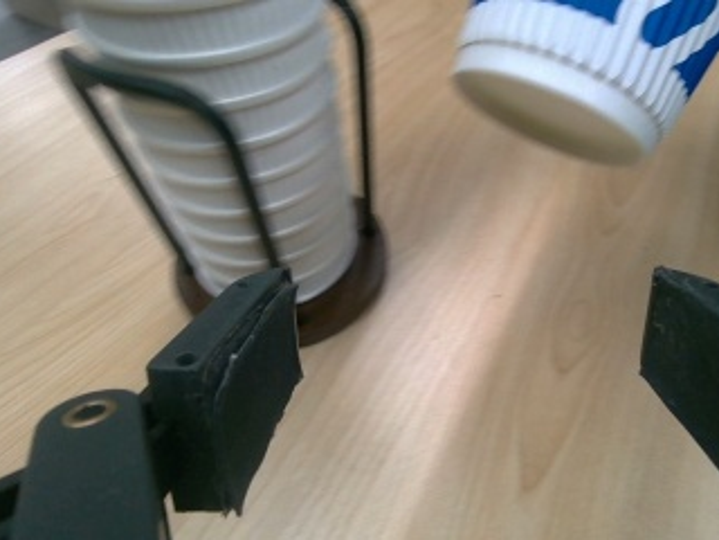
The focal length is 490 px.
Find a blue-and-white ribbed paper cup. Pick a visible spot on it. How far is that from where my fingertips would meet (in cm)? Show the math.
Where the fingertips would meet: at (465, 297), depth: about 11.2 cm
Blue-and-white ribbed paper cup: at (583, 70), depth: about 10.5 cm
Ahead = object depth - fingertip depth = 10.5 - 11.2 = -0.7 cm
Right of the fingertips: about 2.5 cm
Down from the fingertips: about -4.9 cm
Total distance = sqrt(ahead^2 + right^2 + down^2) = sqrt((-0.7)^2 + 2.5^2 + (-4.9)^2) = 5.5 cm
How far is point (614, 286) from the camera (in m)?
0.26
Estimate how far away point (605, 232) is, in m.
0.28
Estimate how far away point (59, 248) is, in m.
0.26
